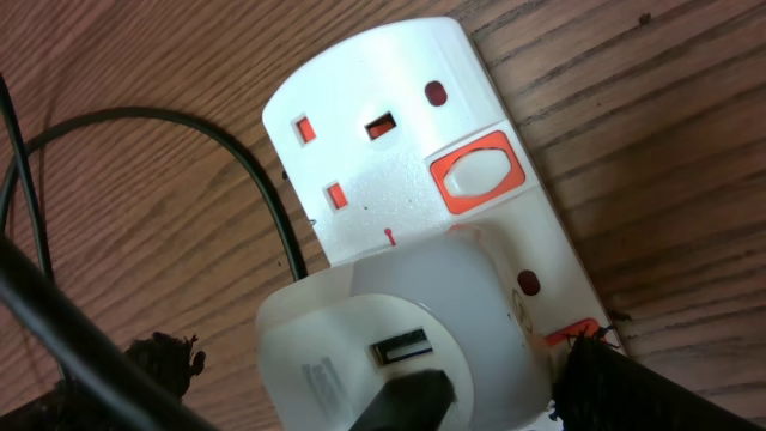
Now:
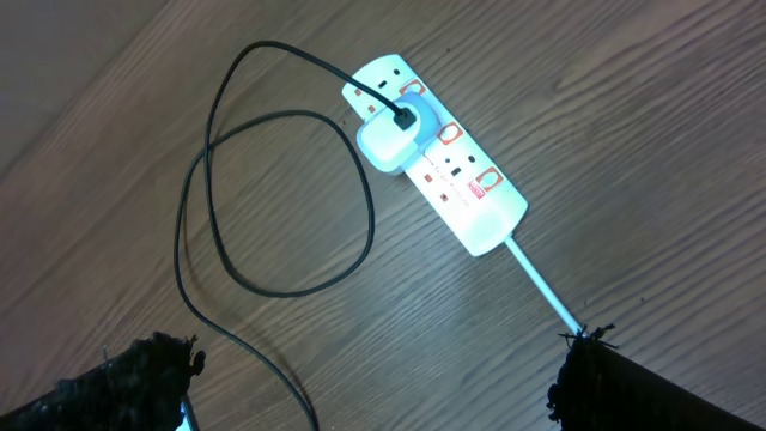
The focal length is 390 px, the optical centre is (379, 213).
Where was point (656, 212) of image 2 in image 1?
out of view
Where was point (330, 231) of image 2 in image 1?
[238, 399]
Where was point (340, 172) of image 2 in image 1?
[265, 292]
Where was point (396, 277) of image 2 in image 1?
out of view
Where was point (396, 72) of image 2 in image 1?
[436, 94]
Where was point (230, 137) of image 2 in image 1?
[68, 132]
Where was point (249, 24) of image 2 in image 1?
out of view
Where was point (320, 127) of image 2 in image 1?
[230, 170]
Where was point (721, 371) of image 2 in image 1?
out of view
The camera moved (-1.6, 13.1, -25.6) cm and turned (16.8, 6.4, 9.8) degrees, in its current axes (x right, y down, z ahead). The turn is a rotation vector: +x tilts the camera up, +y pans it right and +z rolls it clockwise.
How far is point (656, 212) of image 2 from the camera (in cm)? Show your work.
In image 1: out of view, so can't triangulate
Depth by eye ≈ 32.0 cm
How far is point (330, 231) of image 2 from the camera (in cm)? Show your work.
In image 1: (238, 399)
Lens distortion: small
Corrected for the turn = (238, 399) rotated by (-16.8, -6.4, -9.8) degrees = (201, 618)
Disparity in y = 618 − 231 = 387 px
Pixels from centre = 618 − 213 = 405 px
Depth = (focal length × move down − pixels from centre × move ahead) / disparity = (390 × 13.1 − 405 × (-25.6)) / 387 = (5109 − (-10368)) / 387 = 15477 / 387 = 40.0 cm
